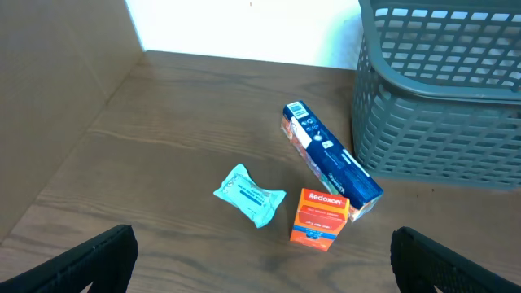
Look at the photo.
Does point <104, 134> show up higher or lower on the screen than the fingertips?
higher
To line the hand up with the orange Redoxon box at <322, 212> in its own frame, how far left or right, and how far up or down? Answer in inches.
right by 3.3 inches, down by 6.6 inches
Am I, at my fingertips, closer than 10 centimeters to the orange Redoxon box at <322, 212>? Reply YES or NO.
NO
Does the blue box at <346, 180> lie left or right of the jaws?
right
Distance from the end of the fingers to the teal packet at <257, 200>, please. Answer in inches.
~15.7 inches
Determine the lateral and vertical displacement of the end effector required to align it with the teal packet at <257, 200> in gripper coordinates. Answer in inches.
left by 0.3 inches, down by 9.1 inches
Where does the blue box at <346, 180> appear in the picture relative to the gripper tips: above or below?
above
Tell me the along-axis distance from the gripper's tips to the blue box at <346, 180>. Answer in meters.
~0.327 meters
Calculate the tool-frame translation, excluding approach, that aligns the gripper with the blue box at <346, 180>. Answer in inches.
right by 5.9 inches, down by 7.5 inches
